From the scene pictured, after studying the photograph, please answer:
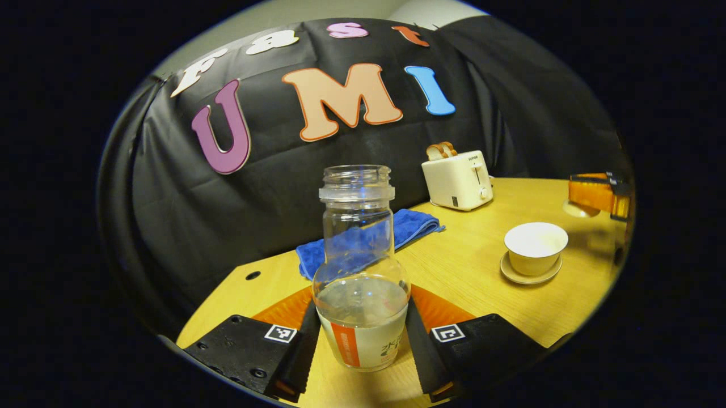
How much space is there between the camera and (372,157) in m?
0.535

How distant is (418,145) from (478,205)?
0.979ft

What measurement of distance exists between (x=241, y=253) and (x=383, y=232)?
1.984 ft

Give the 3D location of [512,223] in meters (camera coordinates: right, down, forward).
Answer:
(0.304, 0.036, 0.279)

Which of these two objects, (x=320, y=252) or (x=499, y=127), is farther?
(x=499, y=127)

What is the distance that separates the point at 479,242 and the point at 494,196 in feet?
1.009

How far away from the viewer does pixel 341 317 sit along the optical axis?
0.086 metres

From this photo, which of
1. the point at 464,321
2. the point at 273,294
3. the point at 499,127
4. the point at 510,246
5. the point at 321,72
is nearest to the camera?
the point at 464,321

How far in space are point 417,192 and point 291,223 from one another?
0.425 metres

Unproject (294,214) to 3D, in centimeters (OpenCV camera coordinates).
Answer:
(-20.7, 2.2, 51.6)

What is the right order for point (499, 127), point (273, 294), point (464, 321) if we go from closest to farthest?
point (464, 321) → point (273, 294) → point (499, 127)

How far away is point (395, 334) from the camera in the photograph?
95 millimetres

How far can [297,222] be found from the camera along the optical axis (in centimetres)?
52.4

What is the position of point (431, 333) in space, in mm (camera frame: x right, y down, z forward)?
(34, 71, 65)

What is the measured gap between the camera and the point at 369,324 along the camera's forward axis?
0.275ft

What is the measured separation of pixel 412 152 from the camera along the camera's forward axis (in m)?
0.557

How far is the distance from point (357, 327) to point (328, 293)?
0.029m

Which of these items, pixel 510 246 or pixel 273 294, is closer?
pixel 510 246

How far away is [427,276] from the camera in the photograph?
0.766 ft

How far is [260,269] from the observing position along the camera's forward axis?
43.3cm

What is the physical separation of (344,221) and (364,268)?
3.2cm

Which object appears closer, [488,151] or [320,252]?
[320,252]

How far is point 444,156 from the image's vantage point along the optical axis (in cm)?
45.2
